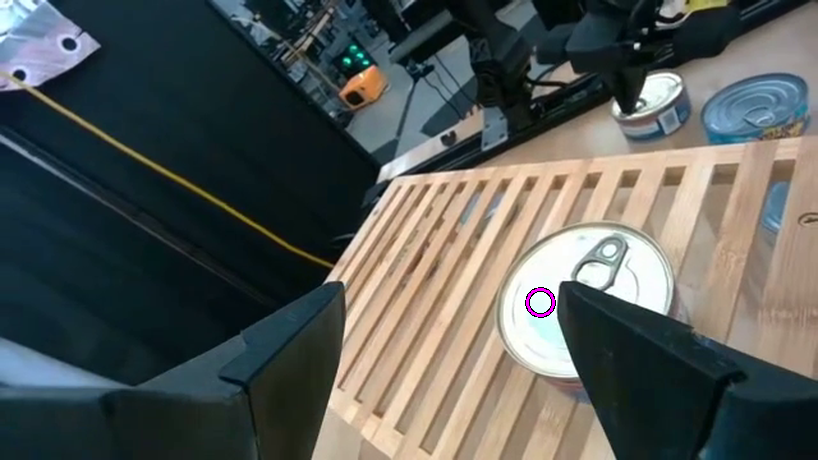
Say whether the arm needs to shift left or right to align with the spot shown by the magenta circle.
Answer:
Right.
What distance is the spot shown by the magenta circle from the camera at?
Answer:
20.9 cm.
